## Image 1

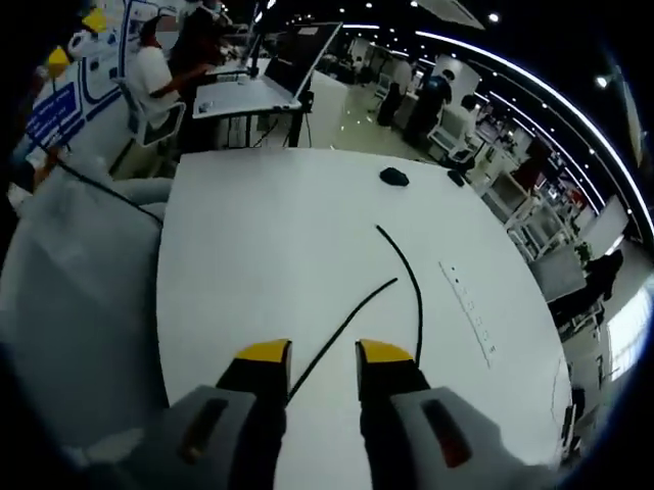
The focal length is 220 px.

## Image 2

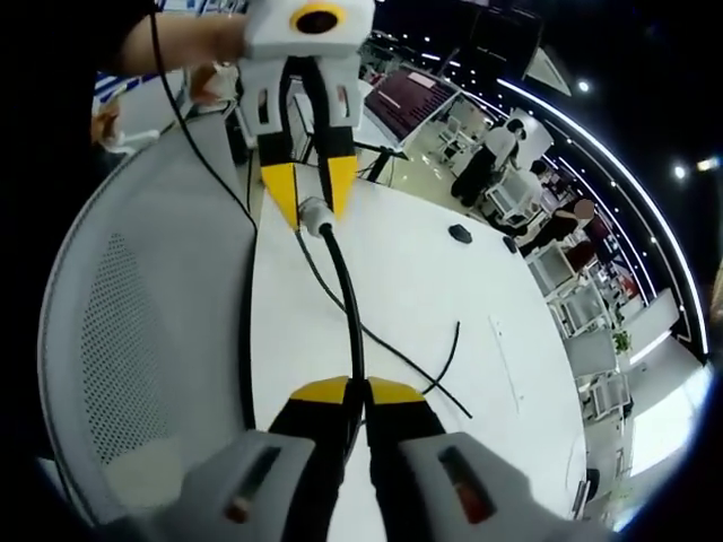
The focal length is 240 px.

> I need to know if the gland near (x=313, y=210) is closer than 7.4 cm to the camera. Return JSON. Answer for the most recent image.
{"value": false}
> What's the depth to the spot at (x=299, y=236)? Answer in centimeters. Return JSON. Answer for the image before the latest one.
{"value_cm": 39.8}
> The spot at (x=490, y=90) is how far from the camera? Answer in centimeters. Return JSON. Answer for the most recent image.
{"value_cm": 368.4}
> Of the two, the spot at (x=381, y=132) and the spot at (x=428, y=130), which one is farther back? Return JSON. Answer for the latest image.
{"value": "spot at (x=428, y=130)"}
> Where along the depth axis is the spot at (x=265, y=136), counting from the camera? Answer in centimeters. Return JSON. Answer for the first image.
{"value_cm": 182.7}
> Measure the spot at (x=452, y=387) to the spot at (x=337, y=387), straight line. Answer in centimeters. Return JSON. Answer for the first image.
{"value_cm": 21.8}
